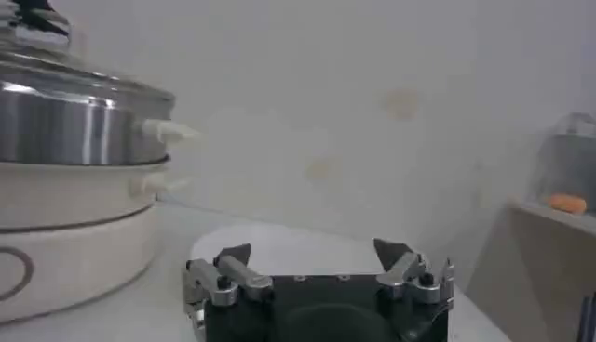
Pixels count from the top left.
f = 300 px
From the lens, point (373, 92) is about 65.8 centimetres away.
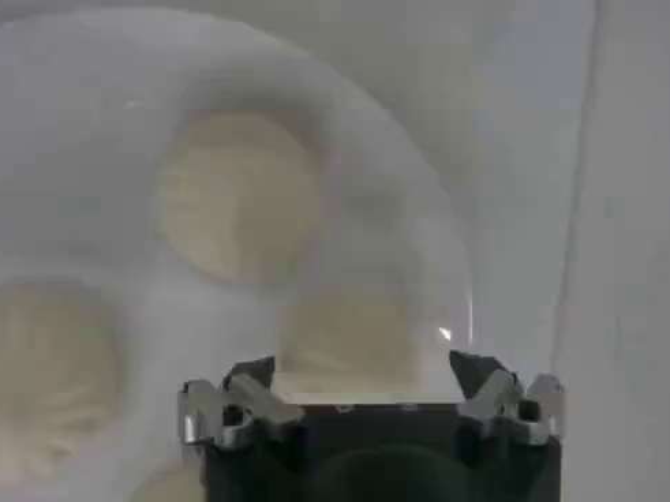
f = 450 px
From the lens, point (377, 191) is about 24.6 centimetres away.
